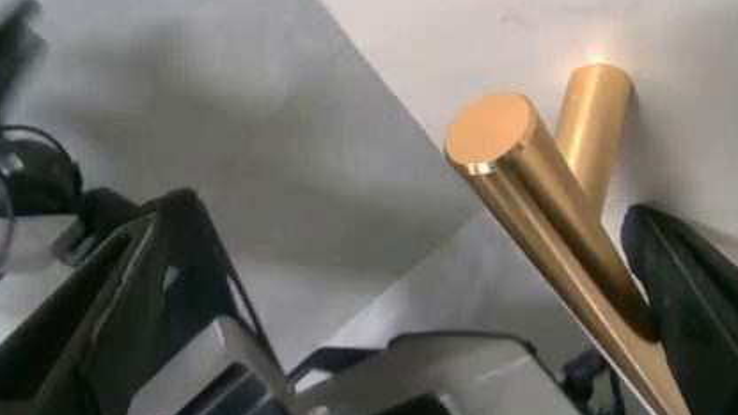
(1) What depth does the camera see the spot at pixel column 199, row 155 at, in metres?
Solution: 0.720 meters.
(2) Say the depth of the spot at pixel column 169, row 144. (in metres)
Solution: 0.702 meters.
(3) checking depth order, the spot at pixel column 201, row 54 or the spot at pixel column 380, row 254 nearer the camera?
Solution: The spot at pixel column 201, row 54.
